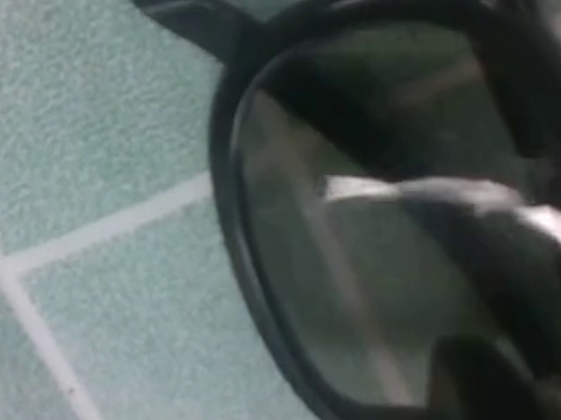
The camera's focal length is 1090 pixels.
- point x=432, y=63 ↔ point x=64, y=17 distance (centimetres): 4.3
- point x=195, y=62 ↔ point x=13, y=186 distance (centimetres): 2.8
- point x=413, y=163 ↔ point x=161, y=63 distance (centimetres): 3.2
- measured depth of point x=432, y=63 (centimetres): 12.7
- camera-to-point x=195, y=62 distance (centimetres): 13.1
- sensor-to-point x=69, y=334 distance (centimetres): 14.4
- point x=161, y=63 distance to camera (centimetres): 13.1
